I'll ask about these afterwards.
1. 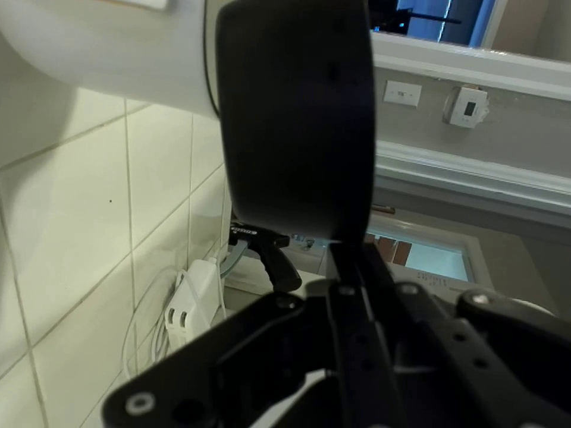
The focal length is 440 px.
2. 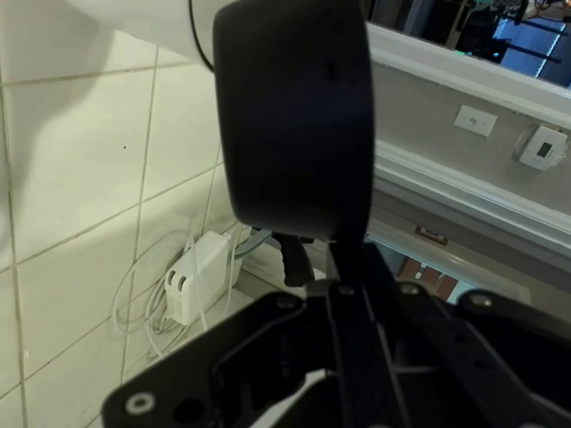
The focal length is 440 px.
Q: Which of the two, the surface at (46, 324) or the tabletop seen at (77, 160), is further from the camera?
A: surface at (46, 324)
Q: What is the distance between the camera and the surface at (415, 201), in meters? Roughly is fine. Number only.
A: 1.47
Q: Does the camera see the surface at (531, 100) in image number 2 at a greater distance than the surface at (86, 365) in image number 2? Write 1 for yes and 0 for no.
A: 1
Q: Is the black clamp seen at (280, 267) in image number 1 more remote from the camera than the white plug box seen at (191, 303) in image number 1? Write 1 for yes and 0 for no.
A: 1
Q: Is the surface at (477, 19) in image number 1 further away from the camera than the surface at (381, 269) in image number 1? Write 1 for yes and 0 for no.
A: 1
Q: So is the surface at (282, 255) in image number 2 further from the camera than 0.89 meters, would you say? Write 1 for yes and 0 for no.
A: 0
